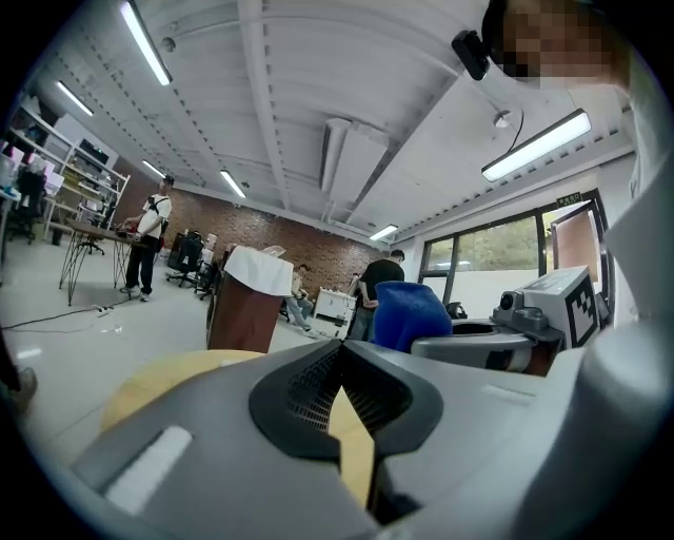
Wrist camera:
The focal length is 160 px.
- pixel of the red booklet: Not in view.
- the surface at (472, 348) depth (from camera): 0.08 m.
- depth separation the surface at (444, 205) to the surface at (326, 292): 1.55 m.
